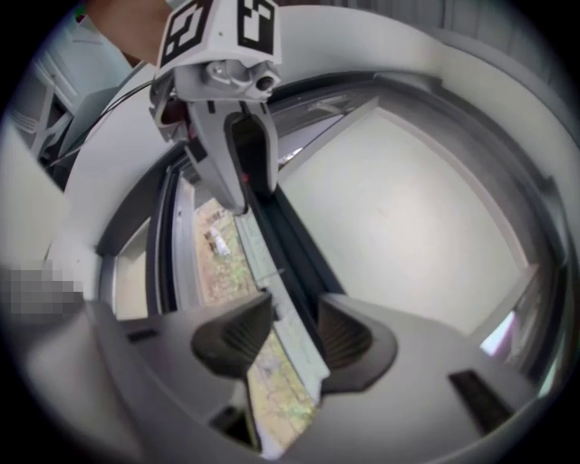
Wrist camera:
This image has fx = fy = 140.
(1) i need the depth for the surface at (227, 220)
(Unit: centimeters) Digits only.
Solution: 195.7
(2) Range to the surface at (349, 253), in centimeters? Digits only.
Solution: 35.5
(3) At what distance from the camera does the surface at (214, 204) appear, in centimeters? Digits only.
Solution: 203.2
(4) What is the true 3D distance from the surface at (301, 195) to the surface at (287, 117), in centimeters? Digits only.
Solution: 26.3
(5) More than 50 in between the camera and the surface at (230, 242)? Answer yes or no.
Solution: Yes
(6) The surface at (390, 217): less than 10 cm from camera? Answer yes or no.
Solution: No
